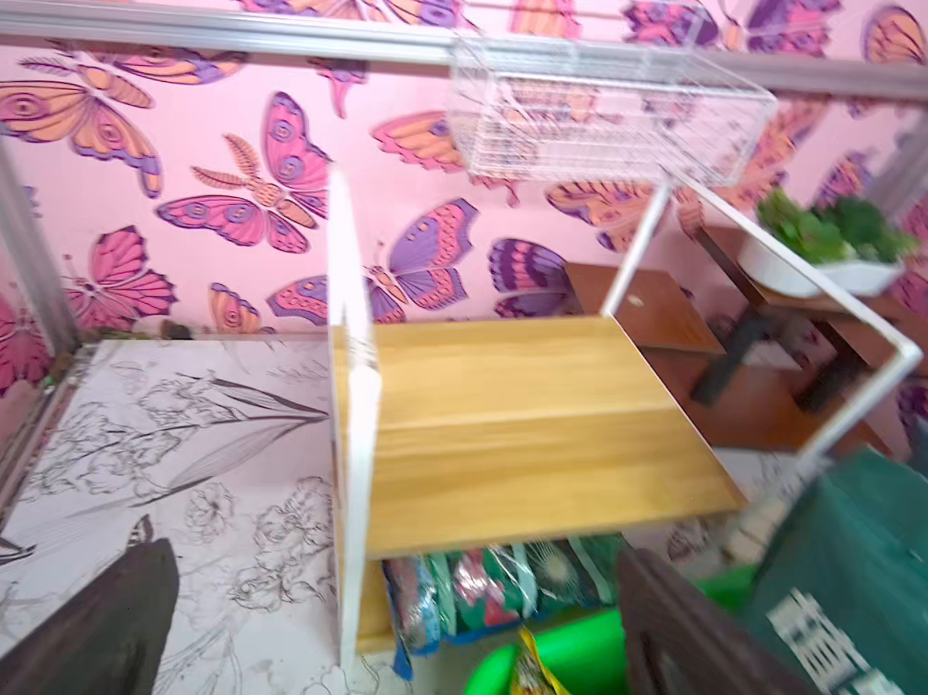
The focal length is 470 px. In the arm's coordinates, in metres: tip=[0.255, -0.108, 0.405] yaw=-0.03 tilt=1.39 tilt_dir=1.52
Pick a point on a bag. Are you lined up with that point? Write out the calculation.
Bag: at (909, 607)
Where the gripper would land if it went straight down: below the image
Error right in the image ~ 0.236 m
Error up in the image ~ 0.041 m
Image right, in the arm's axes = (cos(yaw), sin(yaw)) = (cos(-0.03), sin(-0.03)) = (1.000, -0.030)
Image up, in the arm's axes = (-sin(yaw), cos(yaw)) = (0.030, 1.000)
Move = error right * image right + error up * image up = 0.236 * (1.000, -0.030) + 0.041 * (0.030, 1.000) = (0.237, 0.034) m
Target = tip + move = (0.255, -0.108) + (0.237, 0.034) = (0.492, -0.074) m
Distance to move = sqrt(0.237**2 + 0.034**2) = 0.239 m
Lined up (within 0.02 m)? 0.239 >= 0.02, so no
